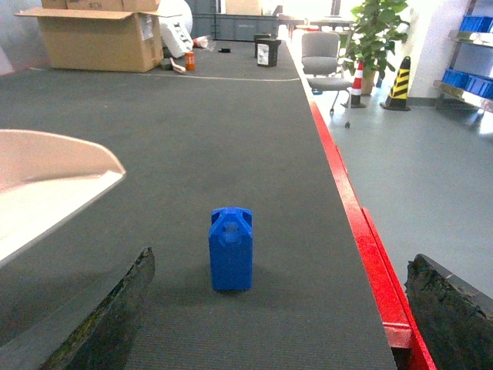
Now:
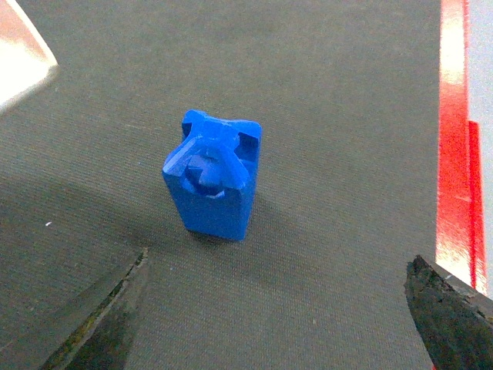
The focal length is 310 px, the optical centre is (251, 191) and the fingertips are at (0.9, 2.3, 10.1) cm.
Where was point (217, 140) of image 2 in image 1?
[235, 213]
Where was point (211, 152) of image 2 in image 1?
[232, 220]
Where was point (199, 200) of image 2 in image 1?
[228, 251]
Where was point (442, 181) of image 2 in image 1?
[357, 238]
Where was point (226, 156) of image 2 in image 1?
[241, 220]
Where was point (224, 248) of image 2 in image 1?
[241, 295]
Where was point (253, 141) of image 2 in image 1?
[249, 217]
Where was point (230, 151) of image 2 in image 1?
[242, 218]
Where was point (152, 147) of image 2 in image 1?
[179, 252]
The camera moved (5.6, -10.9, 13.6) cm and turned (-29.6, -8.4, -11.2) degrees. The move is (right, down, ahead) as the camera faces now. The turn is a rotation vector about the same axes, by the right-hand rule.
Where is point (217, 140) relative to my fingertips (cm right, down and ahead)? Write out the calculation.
In image 1: (235, 213)
Lens distortion: small
Corrected for the turn = (235, 213) rotated by (29.6, 8.4, 11.2) degrees = (295, 44)
Shift in y = 44 - 140 = -96 px
Pixels from centre = 44 - 191 = -147 px
Depth = (focal length * move down - pixels from centre * move ahead) / shift = (310 * (-10.9) - (-147) * 13.6) / (-96) = (-3379 - (-1999.2)) / (-96) = -1379.8 / (-96) = 14.4 cm
Right of the camera = (x - centre x) * depth / focal length = (217 - 251) * 14.4 / 310 = -1.6 cm
Down from the camera = (y - centre y) * depth / focal length = (140 - 191) * 14.4 / 310 = -2.4 cm
From the fingertips = (right, down, depth) - fingertips = (-1.6, -2.4, 14.4) - (0.9, 2.3, 10.1) = (-2.5, -4.7, 4.3) cm
Is that point where the fingertips would close? no
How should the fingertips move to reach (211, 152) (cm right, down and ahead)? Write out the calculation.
In image 1: (232, 220)
Lens distortion: small
Corrected for the turn = (232, 220) rotated by (29.6, 8.4, 11.2) degrees = (290, 52)
Shift in y = 52 - 152 = -100 px
Pixels from centre = 52 - 191 = -139 px
Depth = (focal length * move down - pixels from centre * move ahead) / shift = (310 * (-10.9) - (-139) * 13.6) / (-100) = (-3379 - (-1890.4)) / (-100) = -1488.6 / (-100) = 14.9 cm
Right of the camera = (x - centre x) * depth / focal length = (211 - 251) * 14.9 / 310 = -1.9 cm
Down from the camera = (y - centre y) * depth / focal length = (152 - 191) * 14.9 / 310 = -1.9 cm
From the fingertips = (right, down, depth) - fingertips = (-1.9, -1.9, 14.9) - (0.9, 2.3, 10.1) = (-2.8, -4.2, 4.8) cm
Is that point where the fingertips would close? no
